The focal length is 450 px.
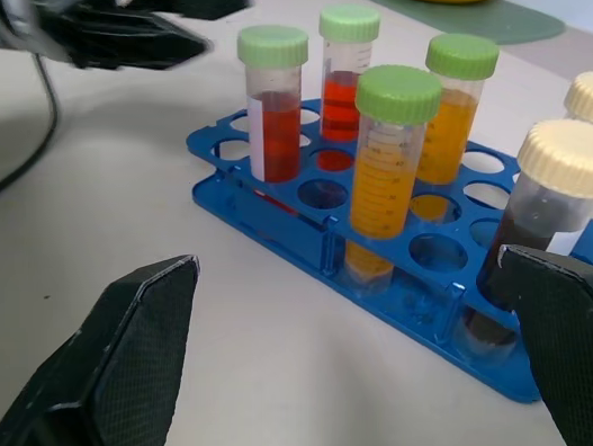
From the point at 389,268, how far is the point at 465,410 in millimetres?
76

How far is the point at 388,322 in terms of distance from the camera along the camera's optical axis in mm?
231

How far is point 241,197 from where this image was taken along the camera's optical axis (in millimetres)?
272

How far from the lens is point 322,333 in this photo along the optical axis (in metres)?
0.227

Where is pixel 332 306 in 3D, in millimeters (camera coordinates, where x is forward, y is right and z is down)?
(241, 20, 45)

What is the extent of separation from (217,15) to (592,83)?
8.51 inches

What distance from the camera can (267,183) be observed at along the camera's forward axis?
25.4 cm

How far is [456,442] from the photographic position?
18.4 cm

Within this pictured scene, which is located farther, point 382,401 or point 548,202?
point 382,401

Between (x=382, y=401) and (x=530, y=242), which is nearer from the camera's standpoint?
(x=530, y=242)

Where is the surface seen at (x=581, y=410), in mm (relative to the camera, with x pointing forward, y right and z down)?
(70, 46, 30)

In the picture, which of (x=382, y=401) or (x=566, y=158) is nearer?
(x=566, y=158)

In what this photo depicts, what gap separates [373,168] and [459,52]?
0.078 metres

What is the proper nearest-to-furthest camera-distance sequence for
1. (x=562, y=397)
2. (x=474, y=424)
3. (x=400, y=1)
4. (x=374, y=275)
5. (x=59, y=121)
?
(x=562, y=397)
(x=474, y=424)
(x=374, y=275)
(x=59, y=121)
(x=400, y=1)

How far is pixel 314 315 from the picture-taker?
0.236 m

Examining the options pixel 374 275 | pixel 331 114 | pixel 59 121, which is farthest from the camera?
pixel 59 121

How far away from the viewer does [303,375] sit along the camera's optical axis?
208 mm

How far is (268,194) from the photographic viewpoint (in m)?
0.250

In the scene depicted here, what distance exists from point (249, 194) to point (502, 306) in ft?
0.487

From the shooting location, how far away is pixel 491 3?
28.33 inches

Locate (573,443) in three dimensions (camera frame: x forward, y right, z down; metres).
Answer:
(0.071, 0.046, 0.037)

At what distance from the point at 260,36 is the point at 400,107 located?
8.4 cm

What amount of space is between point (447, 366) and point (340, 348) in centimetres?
5.3
